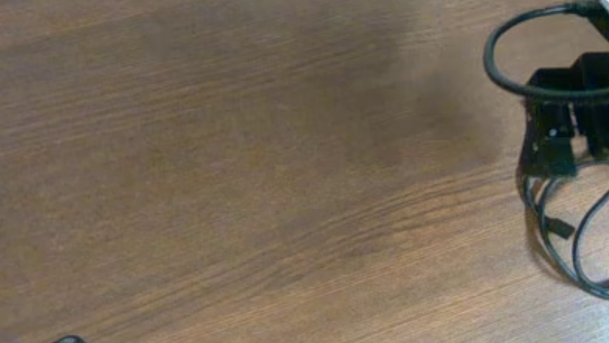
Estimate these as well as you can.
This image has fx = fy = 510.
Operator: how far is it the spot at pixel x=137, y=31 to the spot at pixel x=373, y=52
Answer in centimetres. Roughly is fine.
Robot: 22 cm
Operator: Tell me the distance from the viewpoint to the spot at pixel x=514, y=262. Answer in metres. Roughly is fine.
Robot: 0.43 m
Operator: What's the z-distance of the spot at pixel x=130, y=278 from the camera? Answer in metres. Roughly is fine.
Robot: 0.41 m
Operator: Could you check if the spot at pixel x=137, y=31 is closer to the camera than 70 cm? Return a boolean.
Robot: true
